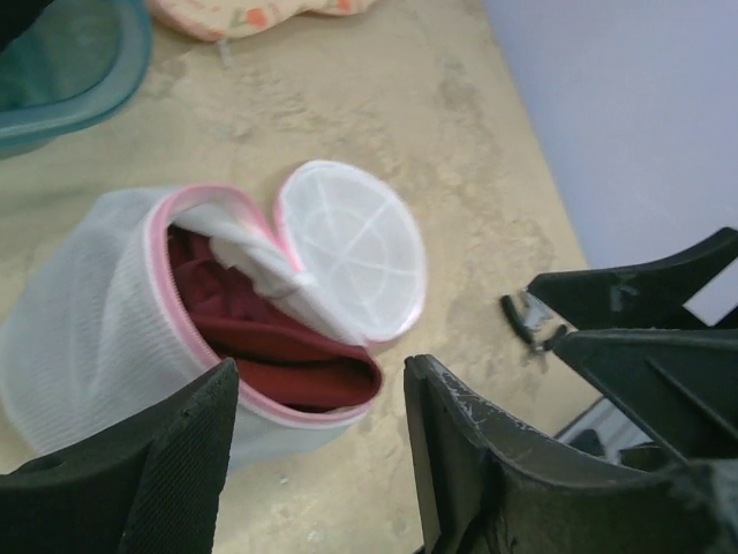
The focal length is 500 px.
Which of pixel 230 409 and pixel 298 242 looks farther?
pixel 298 242

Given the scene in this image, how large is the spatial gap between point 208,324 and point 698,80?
64.4cm

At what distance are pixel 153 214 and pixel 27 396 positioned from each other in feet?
0.366

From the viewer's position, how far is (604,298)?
0.300 m

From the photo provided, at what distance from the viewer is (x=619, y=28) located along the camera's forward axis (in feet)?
2.081

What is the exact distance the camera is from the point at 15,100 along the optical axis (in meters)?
0.293

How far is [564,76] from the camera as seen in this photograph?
2.272 feet

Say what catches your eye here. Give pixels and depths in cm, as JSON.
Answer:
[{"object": "bag", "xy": [80, 335], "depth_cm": 19.9}]

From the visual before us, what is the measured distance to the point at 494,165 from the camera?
24.08 inches

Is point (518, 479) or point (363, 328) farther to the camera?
point (363, 328)

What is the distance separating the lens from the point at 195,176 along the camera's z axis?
357 millimetres

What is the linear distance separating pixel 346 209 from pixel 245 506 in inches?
9.75

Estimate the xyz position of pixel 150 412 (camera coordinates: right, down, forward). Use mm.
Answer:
(-44, 28, 99)

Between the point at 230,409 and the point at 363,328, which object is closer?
the point at 230,409

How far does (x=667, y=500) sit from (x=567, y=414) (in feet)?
1.878

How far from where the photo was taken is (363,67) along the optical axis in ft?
1.679

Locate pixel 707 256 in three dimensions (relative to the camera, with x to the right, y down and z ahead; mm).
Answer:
(193, -11, 285)

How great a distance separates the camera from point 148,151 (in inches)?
13.35
